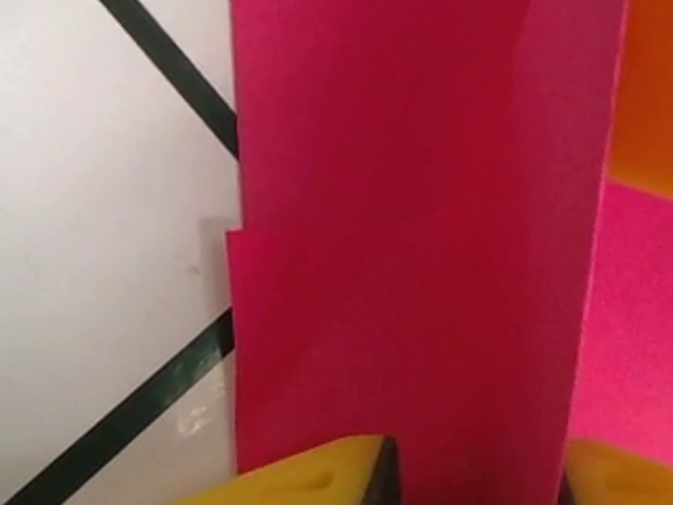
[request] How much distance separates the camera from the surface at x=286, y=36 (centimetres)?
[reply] 11.0
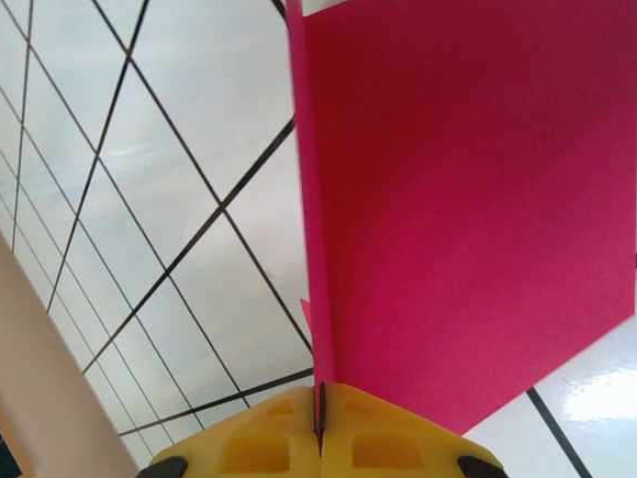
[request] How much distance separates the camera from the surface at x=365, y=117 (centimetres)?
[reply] 14.8
